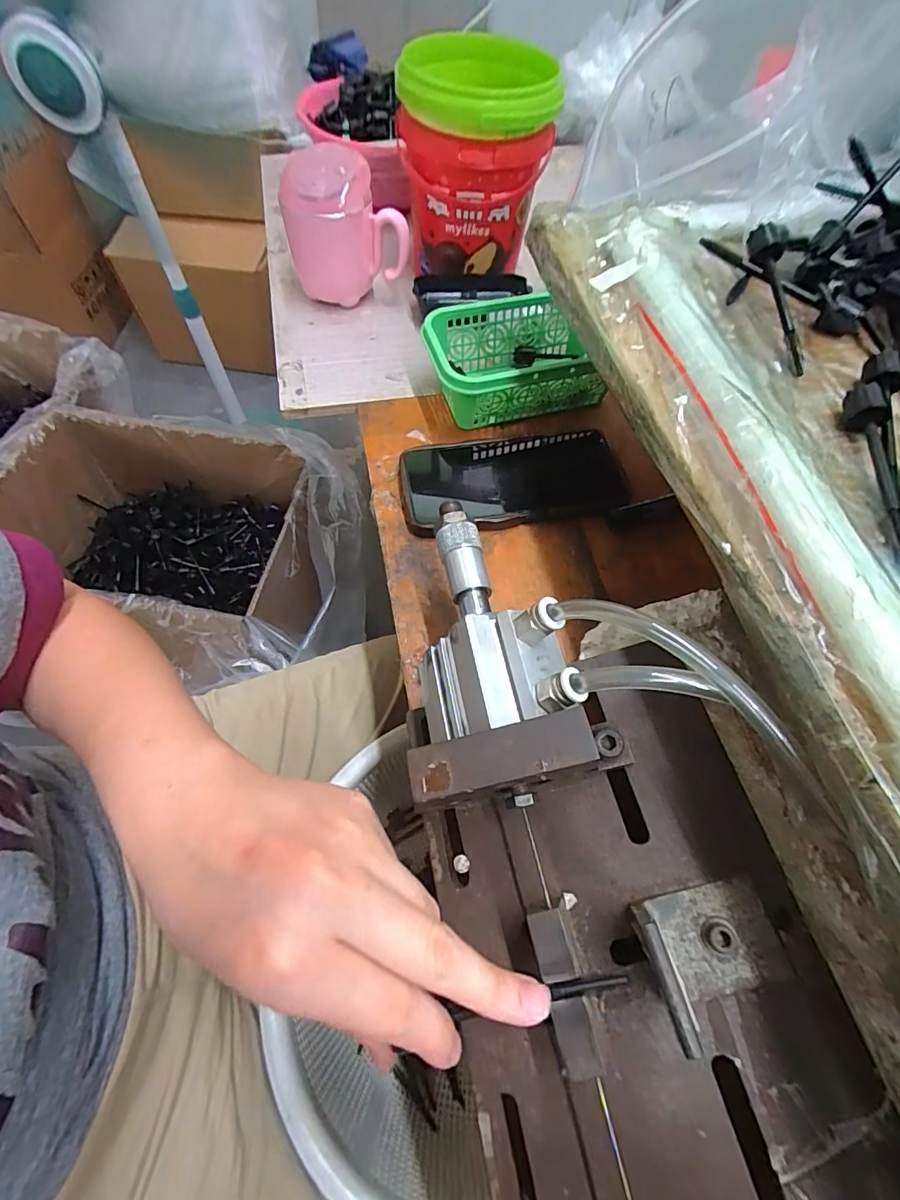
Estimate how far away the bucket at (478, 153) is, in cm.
44.5
